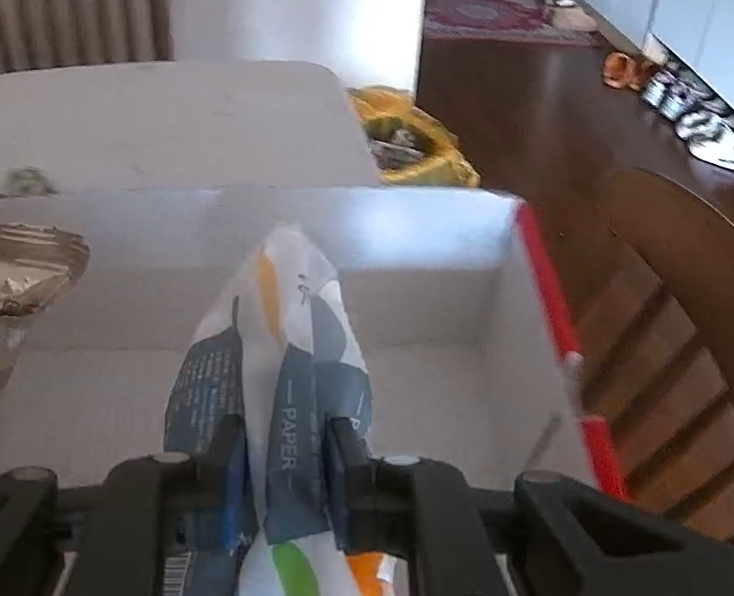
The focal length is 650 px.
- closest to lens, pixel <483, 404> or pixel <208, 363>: Pixel <208, 363>.
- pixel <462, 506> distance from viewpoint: 3.3 inches.
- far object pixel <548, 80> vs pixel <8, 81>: Pixel <548, 80>.
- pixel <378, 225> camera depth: 12.0 inches.
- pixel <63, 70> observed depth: 22.8 inches.
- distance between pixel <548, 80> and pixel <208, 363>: 95.0 inches.
